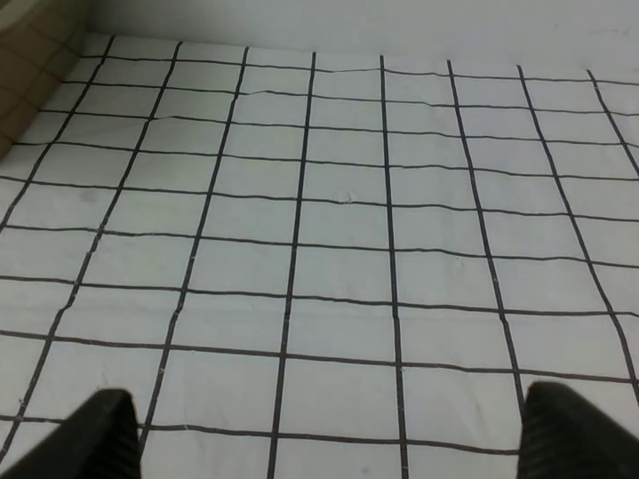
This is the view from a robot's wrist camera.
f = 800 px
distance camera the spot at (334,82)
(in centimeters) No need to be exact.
54 centimeters.

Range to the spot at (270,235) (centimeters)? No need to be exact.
40 centimeters.

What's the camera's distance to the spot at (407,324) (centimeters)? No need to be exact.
35 centimeters.

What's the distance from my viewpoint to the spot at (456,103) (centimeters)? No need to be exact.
52 centimeters.

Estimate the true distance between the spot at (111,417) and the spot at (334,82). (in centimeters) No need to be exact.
46 centimeters.

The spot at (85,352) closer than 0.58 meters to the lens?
Yes.

